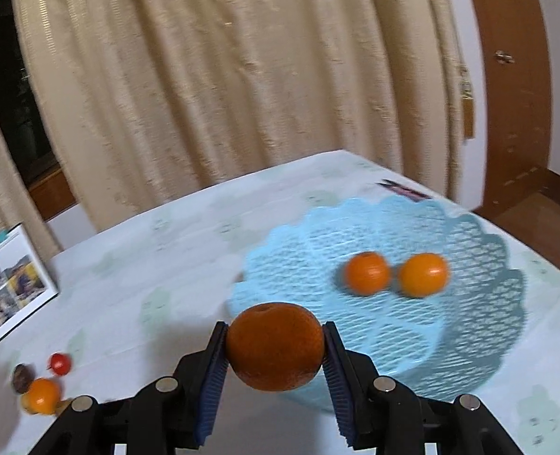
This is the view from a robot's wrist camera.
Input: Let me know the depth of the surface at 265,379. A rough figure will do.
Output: 0.09m
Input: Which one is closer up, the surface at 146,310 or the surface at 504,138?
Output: the surface at 146,310
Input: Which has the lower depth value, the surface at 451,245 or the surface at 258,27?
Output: the surface at 451,245
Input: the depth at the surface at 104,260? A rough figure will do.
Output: 0.42m
